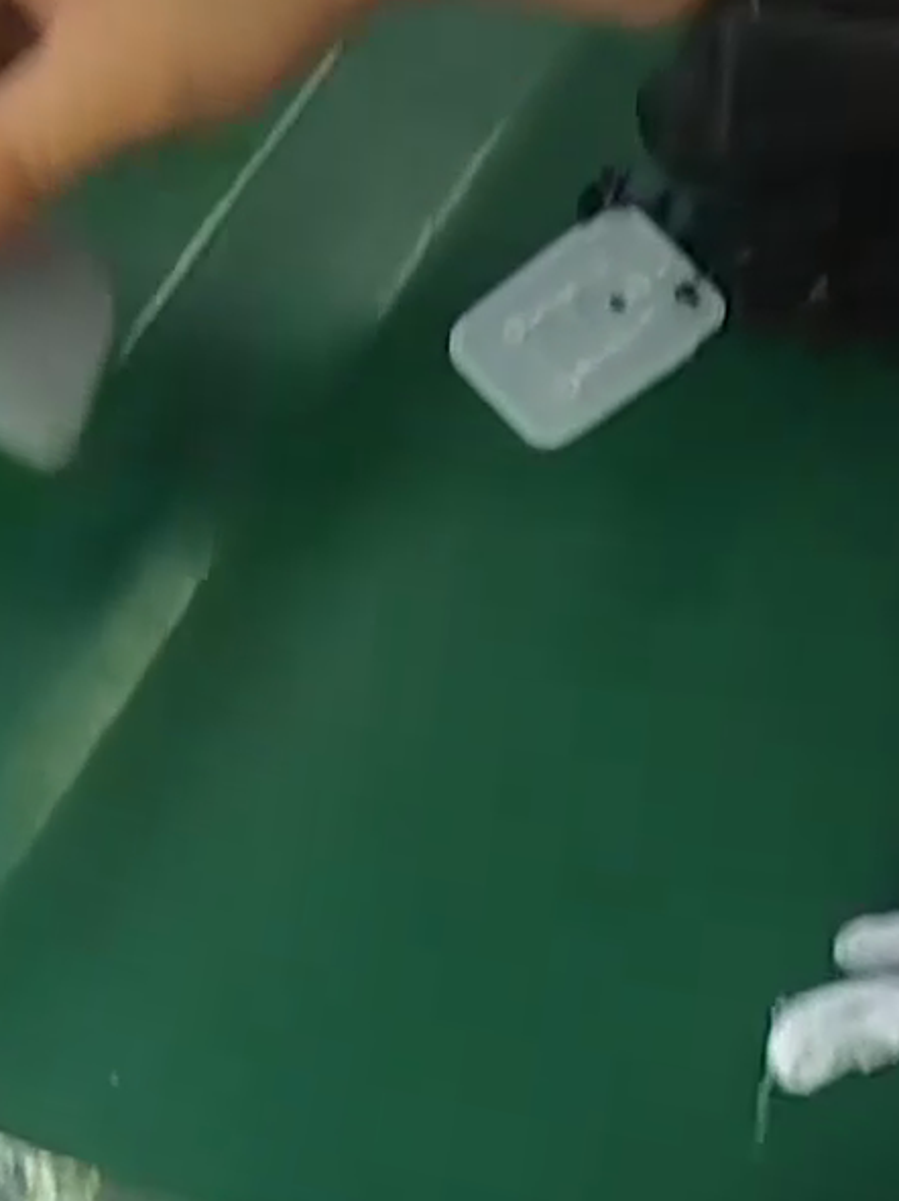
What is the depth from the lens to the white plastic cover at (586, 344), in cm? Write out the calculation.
Opposite edges: (487, 405), (684, 252)
True size across the line of sight ≈ 6.6 cm
Size in the image = √((684 − 487)² + (405 − 252)²) = 249 px
Focal length ≈ 1330 px
Depth = focal length × true size / size in the image = 1330 × 6.6 / 249 = 35.3 cm
